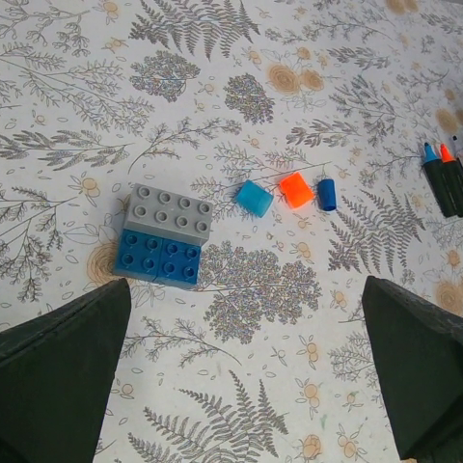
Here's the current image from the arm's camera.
From the image, the width of the blue-and-grey block at [169, 216] is estimated at 0.036 metres.
Between the blue cap at [327, 183] and the blue-and-grey block at [169, 216], the nearer to the camera turns out to be the blue-and-grey block.
The longest side of the blue-and-grey block at [169, 216] is approximately 0.063 metres.
The orange highlighter at [452, 169] sits 0.523 metres from the camera.
